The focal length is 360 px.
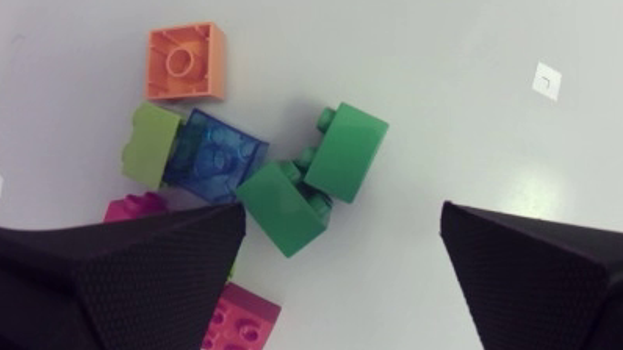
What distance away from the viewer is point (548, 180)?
14.6 centimetres

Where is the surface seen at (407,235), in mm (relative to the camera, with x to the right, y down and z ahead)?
(42, 28, 154)

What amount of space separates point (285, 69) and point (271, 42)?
0.015 m

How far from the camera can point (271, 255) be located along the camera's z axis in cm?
16.0

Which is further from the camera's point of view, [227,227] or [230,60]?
[230,60]

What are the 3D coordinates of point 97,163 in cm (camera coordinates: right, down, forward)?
(-11.5, -0.2, 16.7)

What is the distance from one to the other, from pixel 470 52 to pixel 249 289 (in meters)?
0.152

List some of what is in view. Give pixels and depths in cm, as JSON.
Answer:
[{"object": "orange brick", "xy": [187, 60], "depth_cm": 14.2}]

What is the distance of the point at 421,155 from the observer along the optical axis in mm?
151

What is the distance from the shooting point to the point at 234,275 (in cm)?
16.2

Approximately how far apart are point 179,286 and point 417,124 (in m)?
0.119

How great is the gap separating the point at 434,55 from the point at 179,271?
0.136 meters

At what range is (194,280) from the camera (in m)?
0.080

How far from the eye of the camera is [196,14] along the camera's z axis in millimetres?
157

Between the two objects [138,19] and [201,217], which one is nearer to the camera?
[201,217]

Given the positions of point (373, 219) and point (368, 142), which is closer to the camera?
point (368, 142)

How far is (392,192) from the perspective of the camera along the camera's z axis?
15.4 centimetres

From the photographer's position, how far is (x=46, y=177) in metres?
0.172
